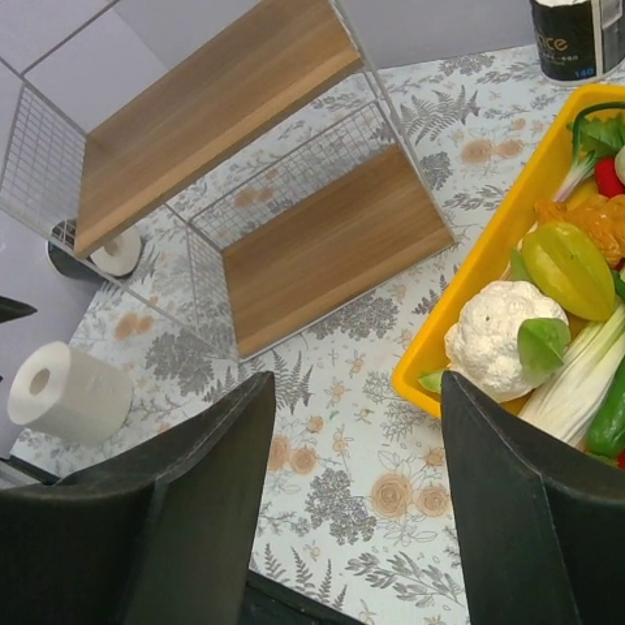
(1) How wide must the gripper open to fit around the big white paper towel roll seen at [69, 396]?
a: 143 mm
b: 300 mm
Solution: a: 143 mm
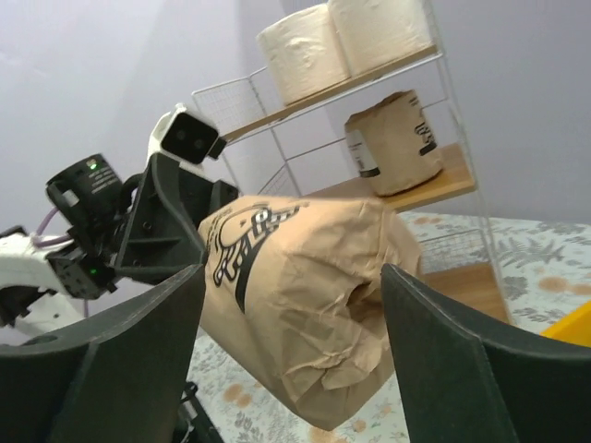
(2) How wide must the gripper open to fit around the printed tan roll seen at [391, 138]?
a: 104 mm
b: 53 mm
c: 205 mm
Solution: a: 104 mm
